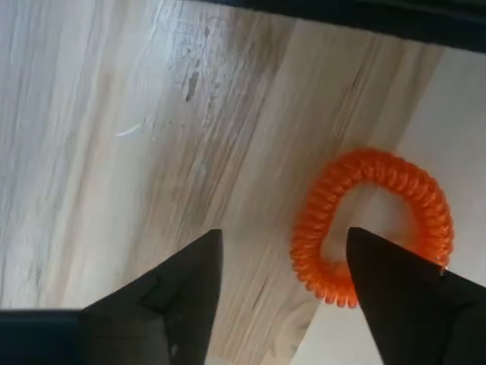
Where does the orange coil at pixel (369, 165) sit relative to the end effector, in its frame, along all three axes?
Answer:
2.4 cm to the right, 2.6 cm up and 0.1 cm forward in the gripper frame.
